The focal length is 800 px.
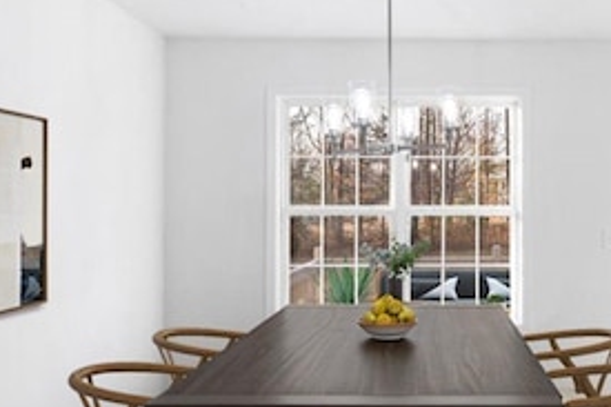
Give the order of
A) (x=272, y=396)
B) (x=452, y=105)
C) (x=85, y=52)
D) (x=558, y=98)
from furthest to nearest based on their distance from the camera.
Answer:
(x=558, y=98) → (x=85, y=52) → (x=452, y=105) → (x=272, y=396)

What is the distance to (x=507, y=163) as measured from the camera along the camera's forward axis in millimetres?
5208

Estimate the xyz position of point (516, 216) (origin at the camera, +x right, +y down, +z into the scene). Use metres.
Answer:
(1.39, 0.09, 5.14)

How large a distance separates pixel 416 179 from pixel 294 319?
1742 millimetres

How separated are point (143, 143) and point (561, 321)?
2812 millimetres

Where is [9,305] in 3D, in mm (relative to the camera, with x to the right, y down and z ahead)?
(-1163, 416, 3447)

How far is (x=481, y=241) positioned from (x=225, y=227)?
1.67m

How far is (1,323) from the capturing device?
11.3ft

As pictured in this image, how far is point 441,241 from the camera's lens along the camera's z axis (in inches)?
207

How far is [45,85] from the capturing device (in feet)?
12.6

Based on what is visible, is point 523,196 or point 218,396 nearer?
point 218,396

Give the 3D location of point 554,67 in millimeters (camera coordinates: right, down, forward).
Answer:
(1613, -882, 5052)

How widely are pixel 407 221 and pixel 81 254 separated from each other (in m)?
2.08

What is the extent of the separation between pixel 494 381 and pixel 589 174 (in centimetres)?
300

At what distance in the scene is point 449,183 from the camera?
207 inches

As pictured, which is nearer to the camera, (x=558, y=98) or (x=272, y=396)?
(x=272, y=396)

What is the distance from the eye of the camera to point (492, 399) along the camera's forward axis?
2.14m

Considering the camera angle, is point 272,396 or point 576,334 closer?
point 272,396

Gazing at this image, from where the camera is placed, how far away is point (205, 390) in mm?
2337

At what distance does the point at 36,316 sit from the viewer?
372cm

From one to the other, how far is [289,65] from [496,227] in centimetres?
172

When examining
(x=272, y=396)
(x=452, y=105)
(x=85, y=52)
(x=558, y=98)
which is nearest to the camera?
(x=272, y=396)

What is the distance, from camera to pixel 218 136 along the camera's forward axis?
534 centimetres
